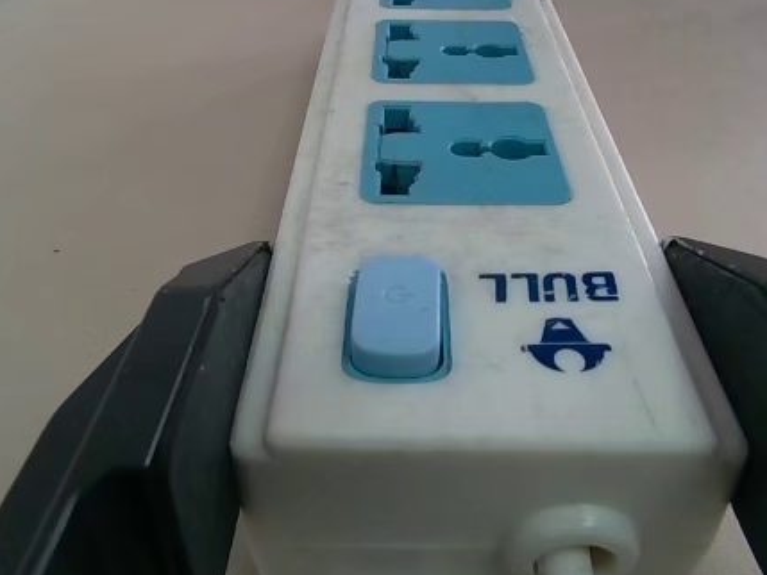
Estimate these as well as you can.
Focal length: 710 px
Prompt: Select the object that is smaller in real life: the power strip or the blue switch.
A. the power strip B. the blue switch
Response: B. the blue switch

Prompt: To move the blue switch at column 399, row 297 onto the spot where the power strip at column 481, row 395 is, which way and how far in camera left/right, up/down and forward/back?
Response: right by 0.9 cm, down by 1.0 cm, back by 0.8 cm

